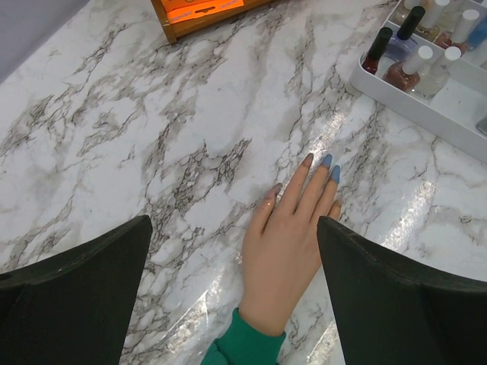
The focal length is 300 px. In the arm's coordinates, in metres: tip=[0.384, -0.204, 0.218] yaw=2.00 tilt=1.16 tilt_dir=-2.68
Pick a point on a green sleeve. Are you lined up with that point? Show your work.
Green sleeve: pixel (242, 346)
Going straight down, the gripper lands at: (251, 250)
Offset right in the image ≈ -0.006 m
Offset up in the image ≈ -0.086 m
Image right, in the arm's axes = (cos(yaw), sin(yaw)) = (cos(2.00), sin(2.00)) = (-0.416, 0.909)
Image up, in the arm's axes = (-sin(yaw), cos(yaw)) = (-0.909, -0.416)
Move = offset right × image right + offset up × image up = -0.006 × (-0.416, 0.909) + (-0.086) × (-0.909, -0.416) = (0.081, 0.030) m
Target = tip + move = (0.384, -0.204) + (0.081, 0.030) = (0.465, -0.174) m
Distance to move = √(0.081² + 0.030²) = 0.086 m
Lined up (within 0.02 m)? 0.086 ≥ 0.02, so no
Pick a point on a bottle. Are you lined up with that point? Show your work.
Bottle: pixel (401, 75)
Going straight down, the gripper lands at: (251, 250)
Offset right in the image ≈ 0.173 m
Offset up in the image ≈ 0.193 m
Image right, in the arm's axes = (cos(yaw), sin(yaw)) = (cos(2.00), sin(2.00)) = (-0.416, 0.909)
Image up, in the arm's axes = (-sin(yaw), cos(yaw)) = (-0.909, -0.416)
Move = offset right × image right + offset up × image up = 0.173 × (-0.416, 0.909) + 0.193 × (-0.909, -0.416) = (-0.247, 0.077) m
Target = tip + move = (0.384, -0.204) + (-0.247, 0.077) = (0.137, -0.127) m
Distance to move = √((-0.247)² + 0.077²) = 0.259 m
Lined up (within 0.02 m)? 0.259 ≥ 0.02, so no
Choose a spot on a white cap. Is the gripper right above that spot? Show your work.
White cap: pixel (423, 53)
Going straight down, the gripper lands at: (251, 250)
Offset right in the image ≈ 0.180 m
Offset up in the image ≈ 0.192 m
Image right, in the arm's axes = (cos(yaw), sin(yaw)) = (cos(2.00), sin(2.00)) = (-0.416, 0.909)
Image up, in the arm's axes = (-sin(yaw), cos(yaw)) = (-0.909, -0.416)
Move = offset right × image right + offset up × image up = 0.180 × (-0.416, 0.909) + 0.192 × (-0.909, -0.416) = (-0.249, 0.084) m
Target = tip + move = (0.384, -0.204) + (-0.249, 0.084) = (0.135, -0.120) m
Distance to move = √((-0.249)² + 0.084²) = 0.263 m
Lined up (within 0.02 m)? 0.263 ≥ 0.02, so no
